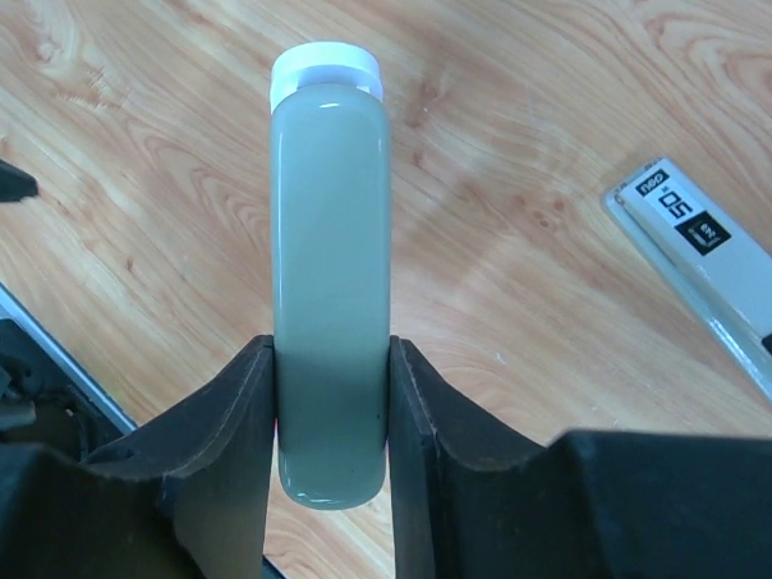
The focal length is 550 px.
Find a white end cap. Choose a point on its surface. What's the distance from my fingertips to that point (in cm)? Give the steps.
Where the fingertips would meet: at (307, 354), depth ≈ 14.9 cm
White end cap: at (317, 61), depth ≈ 13.5 cm
Ahead = object depth − fingertip depth = 13.5 − 14.9 = -1.4 cm
Right of the fingertips ≈ 0.3 cm
Down from the fingertips ≈ -7.4 cm
Distance = √(ahead² + right² + down²) = √((-1.4)² + 0.3² + (-7.4)²) = 7.5 cm
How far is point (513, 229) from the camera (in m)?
0.288
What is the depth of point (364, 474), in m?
0.133
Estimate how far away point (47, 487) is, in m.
0.039
